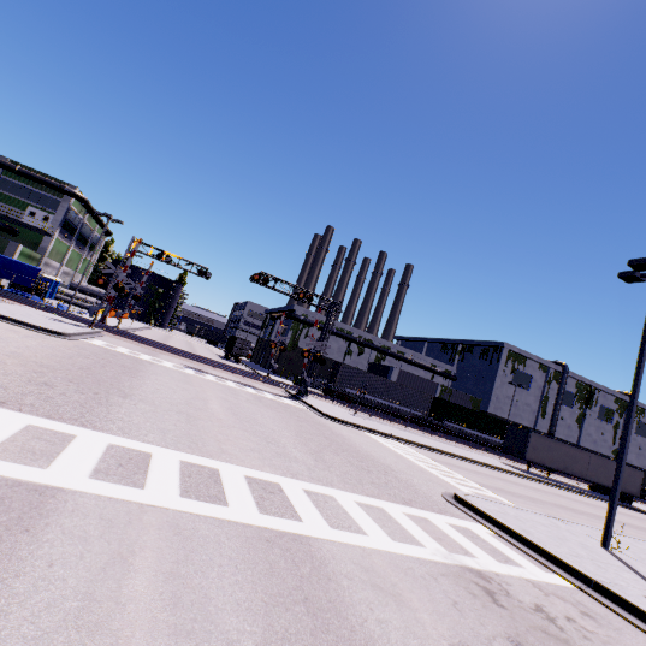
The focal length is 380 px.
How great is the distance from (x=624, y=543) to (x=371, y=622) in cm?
1588

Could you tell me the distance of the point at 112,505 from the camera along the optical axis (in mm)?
5401

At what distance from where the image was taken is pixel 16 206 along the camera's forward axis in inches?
1896

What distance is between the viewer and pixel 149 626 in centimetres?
359

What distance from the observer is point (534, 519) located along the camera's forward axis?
1373cm

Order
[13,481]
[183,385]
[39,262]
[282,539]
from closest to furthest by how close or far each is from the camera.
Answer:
[13,481], [282,539], [183,385], [39,262]

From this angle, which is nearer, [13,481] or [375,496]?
[13,481]

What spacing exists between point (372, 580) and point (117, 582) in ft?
11.8

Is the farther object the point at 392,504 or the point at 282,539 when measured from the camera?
the point at 392,504

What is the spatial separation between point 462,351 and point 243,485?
65061 mm

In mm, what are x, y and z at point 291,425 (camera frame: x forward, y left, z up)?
(17563, 1409, -4624)

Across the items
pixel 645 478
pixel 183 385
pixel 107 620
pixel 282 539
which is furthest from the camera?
pixel 645 478

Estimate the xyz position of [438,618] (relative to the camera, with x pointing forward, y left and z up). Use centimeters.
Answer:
(545, -158, -406)

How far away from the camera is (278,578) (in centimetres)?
508

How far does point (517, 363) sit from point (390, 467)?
52591mm

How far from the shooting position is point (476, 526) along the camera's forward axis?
11127mm

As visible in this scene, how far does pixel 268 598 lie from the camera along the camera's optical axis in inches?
181

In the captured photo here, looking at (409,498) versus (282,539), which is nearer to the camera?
(282,539)

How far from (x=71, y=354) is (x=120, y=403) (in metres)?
7.13

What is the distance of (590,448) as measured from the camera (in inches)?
2583

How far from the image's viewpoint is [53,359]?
13.9 meters

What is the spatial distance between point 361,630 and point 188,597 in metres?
2.03

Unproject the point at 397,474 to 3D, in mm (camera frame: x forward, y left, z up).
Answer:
(14649, -2791, -5679)
